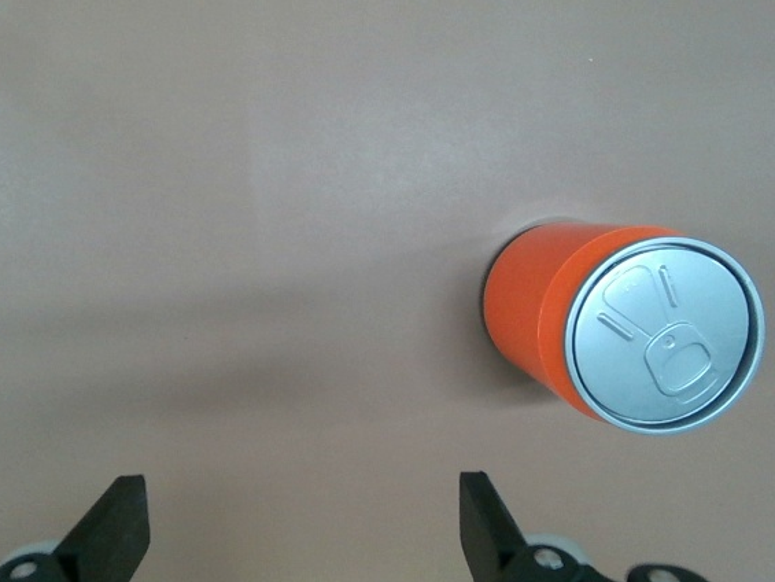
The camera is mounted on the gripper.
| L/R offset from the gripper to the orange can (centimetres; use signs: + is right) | 26.0 |
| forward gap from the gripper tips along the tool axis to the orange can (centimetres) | 27.6 |
